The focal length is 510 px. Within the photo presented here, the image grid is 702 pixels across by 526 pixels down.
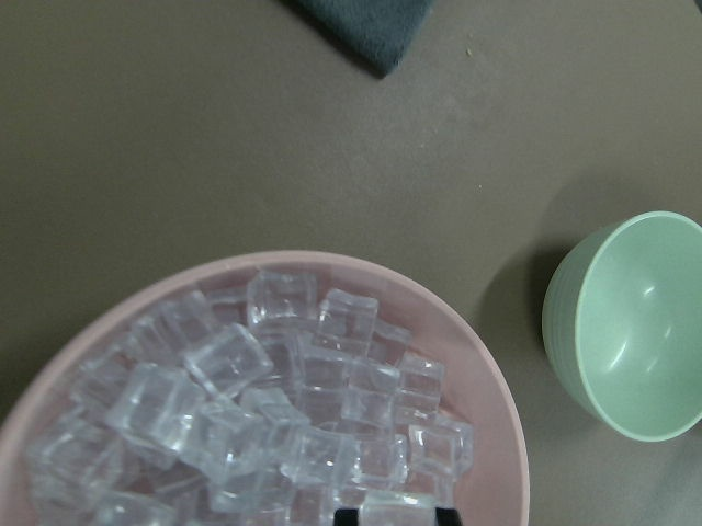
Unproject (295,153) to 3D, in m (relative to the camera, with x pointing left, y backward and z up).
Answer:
(0.031, -0.274, 0.058)

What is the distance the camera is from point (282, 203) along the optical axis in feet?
0.89

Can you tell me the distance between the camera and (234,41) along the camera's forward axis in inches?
10.29

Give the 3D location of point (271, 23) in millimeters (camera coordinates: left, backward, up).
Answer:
(43, -268, 126)

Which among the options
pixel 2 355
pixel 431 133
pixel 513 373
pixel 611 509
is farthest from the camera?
pixel 611 509

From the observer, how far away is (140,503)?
0.616 feet

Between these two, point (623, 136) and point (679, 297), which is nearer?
point (679, 297)

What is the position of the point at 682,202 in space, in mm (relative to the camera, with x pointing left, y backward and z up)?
(-251, -384, 45)

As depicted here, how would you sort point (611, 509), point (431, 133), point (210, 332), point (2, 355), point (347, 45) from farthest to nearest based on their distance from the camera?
point (611, 509), point (431, 133), point (347, 45), point (2, 355), point (210, 332)

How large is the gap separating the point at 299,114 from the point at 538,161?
0.16 m

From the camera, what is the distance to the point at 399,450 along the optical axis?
229mm

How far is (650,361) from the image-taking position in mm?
344

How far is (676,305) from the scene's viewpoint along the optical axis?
1.115 feet

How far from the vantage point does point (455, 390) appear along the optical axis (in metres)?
0.23

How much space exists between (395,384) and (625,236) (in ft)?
0.64

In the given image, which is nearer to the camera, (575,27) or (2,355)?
(2,355)

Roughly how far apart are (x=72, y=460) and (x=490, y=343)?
0.24 metres

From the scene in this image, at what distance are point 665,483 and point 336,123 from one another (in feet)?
1.18

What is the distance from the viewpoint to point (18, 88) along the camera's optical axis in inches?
8.93

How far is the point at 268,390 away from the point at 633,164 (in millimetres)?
311

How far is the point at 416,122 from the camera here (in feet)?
0.98

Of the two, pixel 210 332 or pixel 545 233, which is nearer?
pixel 210 332

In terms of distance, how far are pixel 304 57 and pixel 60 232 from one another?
0.497ft
